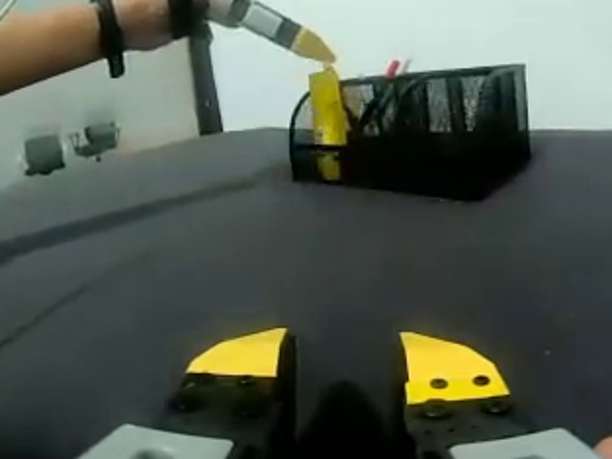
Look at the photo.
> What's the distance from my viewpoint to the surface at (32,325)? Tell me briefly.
Somewhere near 8.0 in.
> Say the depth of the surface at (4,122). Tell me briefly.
29.3 in or so.
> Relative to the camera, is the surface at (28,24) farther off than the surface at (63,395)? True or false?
true
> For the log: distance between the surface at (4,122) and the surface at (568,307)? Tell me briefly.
Just about 40.6 in.
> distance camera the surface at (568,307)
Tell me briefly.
Roughly 6.1 in.
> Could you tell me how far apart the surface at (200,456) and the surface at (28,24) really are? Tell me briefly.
Somewhere around 14.6 in.
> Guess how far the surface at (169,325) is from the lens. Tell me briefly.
8.0 in from the camera.
